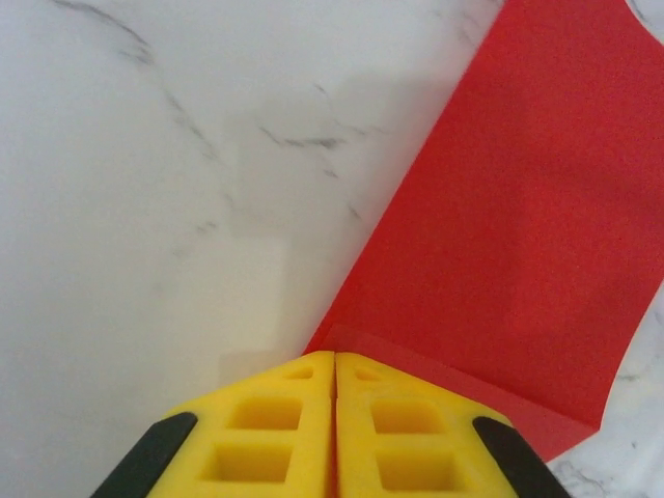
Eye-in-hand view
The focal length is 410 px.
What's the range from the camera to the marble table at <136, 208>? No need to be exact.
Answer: approx. 0.07 m
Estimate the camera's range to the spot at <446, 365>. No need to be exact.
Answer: approx. 0.10 m
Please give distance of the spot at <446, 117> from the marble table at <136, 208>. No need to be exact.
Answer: approx. 0.07 m
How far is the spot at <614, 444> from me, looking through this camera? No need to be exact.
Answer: approx. 0.14 m
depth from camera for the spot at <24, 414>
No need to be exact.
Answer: approx. 0.07 m
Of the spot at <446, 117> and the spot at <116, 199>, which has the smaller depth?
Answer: the spot at <116, 199>
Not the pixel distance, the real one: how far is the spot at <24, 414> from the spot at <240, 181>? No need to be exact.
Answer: approx. 0.06 m
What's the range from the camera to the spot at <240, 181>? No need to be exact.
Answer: approx. 0.08 m
